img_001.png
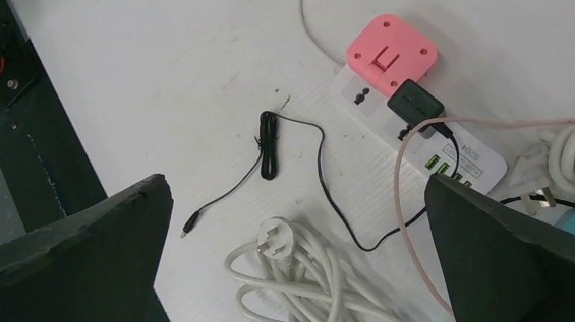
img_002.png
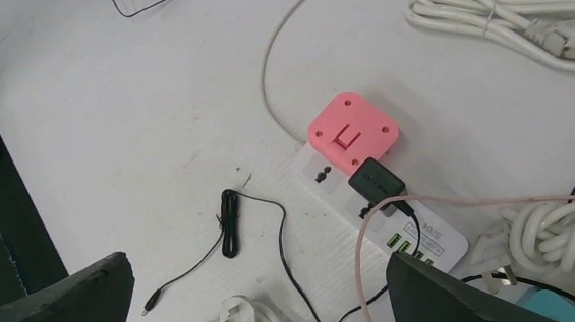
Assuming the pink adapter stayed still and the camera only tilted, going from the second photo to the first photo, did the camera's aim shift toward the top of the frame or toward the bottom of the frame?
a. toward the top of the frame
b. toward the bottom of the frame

b

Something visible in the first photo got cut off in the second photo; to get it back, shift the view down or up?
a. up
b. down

b

